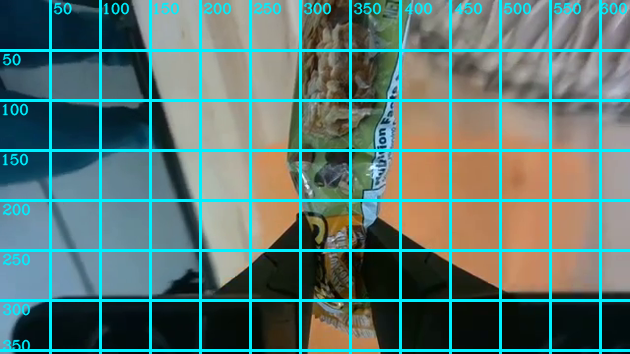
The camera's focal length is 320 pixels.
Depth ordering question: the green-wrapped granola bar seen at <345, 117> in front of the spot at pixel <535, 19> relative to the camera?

yes

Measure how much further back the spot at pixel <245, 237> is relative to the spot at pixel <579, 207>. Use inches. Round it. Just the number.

4

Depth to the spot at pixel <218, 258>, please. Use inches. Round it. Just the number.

13

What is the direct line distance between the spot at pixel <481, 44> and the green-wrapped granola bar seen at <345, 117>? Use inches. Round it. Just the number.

7

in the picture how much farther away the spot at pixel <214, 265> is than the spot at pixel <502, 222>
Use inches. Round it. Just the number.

4

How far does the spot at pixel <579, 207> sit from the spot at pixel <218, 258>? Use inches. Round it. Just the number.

12

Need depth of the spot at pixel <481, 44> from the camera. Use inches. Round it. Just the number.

8

